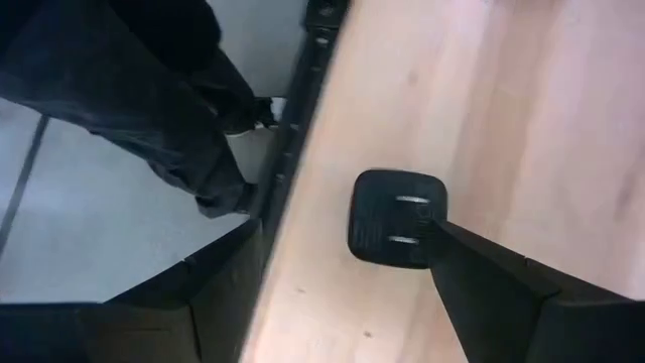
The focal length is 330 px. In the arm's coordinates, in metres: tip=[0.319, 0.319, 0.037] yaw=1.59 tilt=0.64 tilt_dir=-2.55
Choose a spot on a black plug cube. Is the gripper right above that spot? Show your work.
Black plug cube: at (396, 218)
Going straight down, the gripper lands at: (357, 237)
Gap right in the picture ≈ 0.013 m
Gap up in the picture ≈ 0.006 m
Picture right, in the arm's axes = (cos(yaw), sin(yaw)) = (cos(1.59), sin(1.59)) = (-0.019, 1.000)
Picture up, in the arm's axes = (-sin(yaw), cos(yaw)) = (-1.000, -0.019)
Move = gap right · picture right + gap up · picture up = 0.013 · (-0.019, 1.000) + 0.006 · (-1.000, -0.019) = (-0.006, 0.013) m
Goal = tip + move = (0.319, 0.319) + (-0.006, 0.013) = (0.313, 0.332) m
Length of the move = √((-0.006)² + 0.013²) = 0.014 m
Lined up (within 0.02 m)? 0.014 < 0.02, so yes
